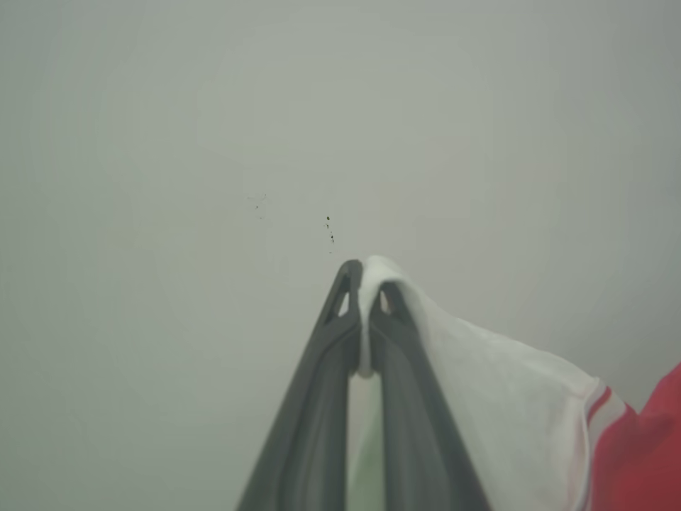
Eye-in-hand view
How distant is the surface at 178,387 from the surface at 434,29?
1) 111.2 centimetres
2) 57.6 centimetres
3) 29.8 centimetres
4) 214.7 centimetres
2
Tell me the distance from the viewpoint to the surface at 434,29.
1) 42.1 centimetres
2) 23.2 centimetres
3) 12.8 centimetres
1
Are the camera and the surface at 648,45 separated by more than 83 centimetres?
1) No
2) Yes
1
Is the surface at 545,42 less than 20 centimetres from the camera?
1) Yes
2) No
2
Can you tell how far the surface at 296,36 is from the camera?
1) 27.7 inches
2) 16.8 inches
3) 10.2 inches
2
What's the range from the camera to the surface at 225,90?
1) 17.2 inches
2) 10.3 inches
1
